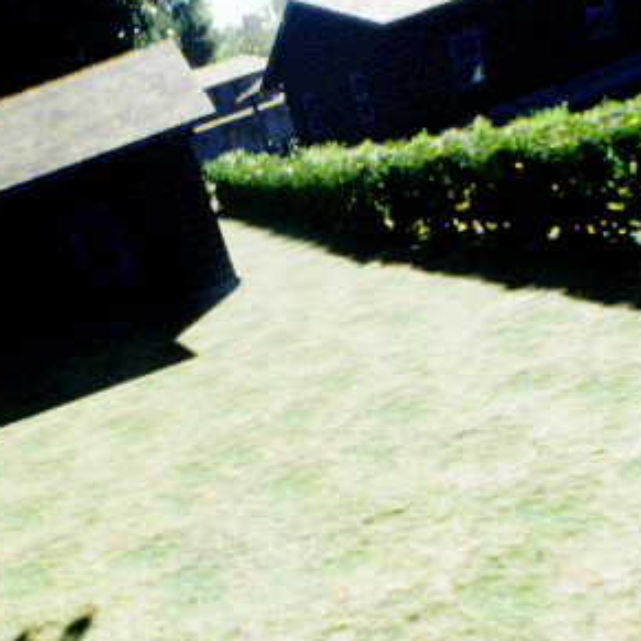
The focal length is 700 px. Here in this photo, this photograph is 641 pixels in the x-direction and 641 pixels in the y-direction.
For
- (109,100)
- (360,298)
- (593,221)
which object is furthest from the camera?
(109,100)

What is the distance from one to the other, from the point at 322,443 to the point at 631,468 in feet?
9.54

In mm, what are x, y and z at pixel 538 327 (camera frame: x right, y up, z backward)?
(2464, -130, -8465)

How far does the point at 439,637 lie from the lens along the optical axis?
4.14m

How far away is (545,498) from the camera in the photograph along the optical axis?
205 inches

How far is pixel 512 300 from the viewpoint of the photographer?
9.62 m

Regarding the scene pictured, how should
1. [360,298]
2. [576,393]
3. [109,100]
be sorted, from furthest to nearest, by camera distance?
[109,100]
[360,298]
[576,393]

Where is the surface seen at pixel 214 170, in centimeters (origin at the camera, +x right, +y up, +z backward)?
(-533, 713, -3530)

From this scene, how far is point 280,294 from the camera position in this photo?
46.6 ft

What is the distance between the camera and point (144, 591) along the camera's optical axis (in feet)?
17.9

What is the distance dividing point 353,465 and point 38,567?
10.5 ft

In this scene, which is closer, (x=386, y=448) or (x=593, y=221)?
(x=386, y=448)

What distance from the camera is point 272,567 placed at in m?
5.30

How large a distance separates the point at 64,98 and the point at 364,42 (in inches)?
423

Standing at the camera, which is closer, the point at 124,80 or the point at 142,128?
the point at 142,128

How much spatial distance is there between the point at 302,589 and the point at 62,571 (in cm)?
259

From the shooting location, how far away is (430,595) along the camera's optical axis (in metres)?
4.52

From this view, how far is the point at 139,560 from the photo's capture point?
5.94 metres

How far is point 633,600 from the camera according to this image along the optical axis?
405 cm

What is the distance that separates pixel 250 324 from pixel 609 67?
19213mm

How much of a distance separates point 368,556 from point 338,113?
24.9 metres

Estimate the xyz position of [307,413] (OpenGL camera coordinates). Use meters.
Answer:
(-0.18, -1.09, -8.04)

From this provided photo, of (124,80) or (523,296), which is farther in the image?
(124,80)
